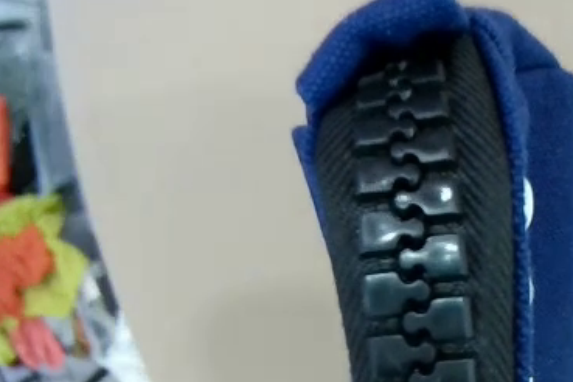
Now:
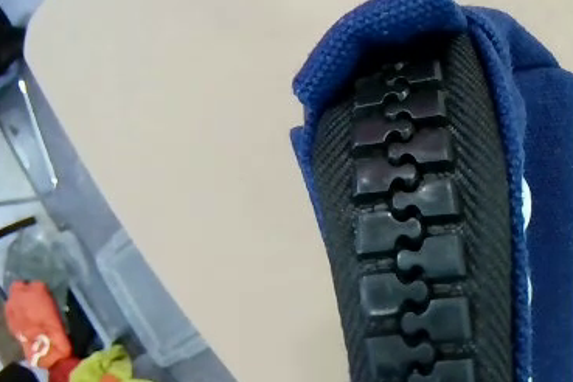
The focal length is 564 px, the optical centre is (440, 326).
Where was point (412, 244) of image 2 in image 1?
moved
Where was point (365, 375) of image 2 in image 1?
on the gripper
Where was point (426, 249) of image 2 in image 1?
moved
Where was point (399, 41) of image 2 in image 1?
on the gripper
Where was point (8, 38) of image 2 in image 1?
out of view
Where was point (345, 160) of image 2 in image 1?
on the gripper
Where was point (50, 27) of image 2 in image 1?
out of view
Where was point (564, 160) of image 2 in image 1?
on the gripper
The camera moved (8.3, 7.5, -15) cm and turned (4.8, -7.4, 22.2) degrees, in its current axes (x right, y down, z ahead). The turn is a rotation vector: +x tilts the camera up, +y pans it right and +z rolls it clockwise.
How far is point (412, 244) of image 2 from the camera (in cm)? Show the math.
In image 1: it moved, so can't triangulate
Depth ≈ 7.0 cm
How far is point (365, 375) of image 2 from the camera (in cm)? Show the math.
In image 1: it moves with the camera, so can't triangulate
Depth ≈ 7.6 cm
